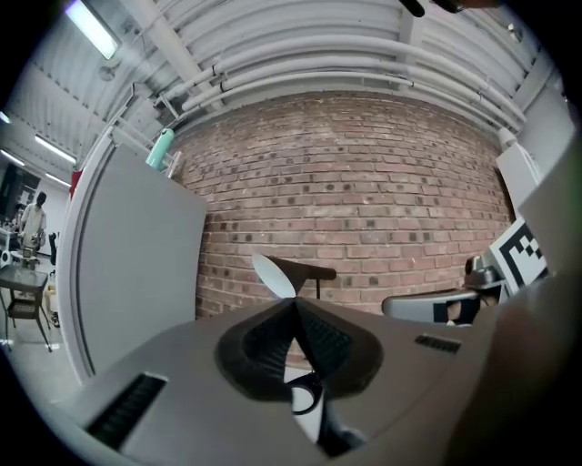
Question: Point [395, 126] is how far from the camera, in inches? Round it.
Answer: Approximately 24 in.

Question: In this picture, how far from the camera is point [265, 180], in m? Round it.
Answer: Approximately 0.68 m.

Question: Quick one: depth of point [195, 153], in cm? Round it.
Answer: Approximately 90 cm.

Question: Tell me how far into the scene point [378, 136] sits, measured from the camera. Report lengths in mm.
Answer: Approximately 623 mm.

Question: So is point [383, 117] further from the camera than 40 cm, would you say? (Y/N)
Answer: Y.

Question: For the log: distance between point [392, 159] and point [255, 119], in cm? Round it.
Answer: Approximately 97 cm.

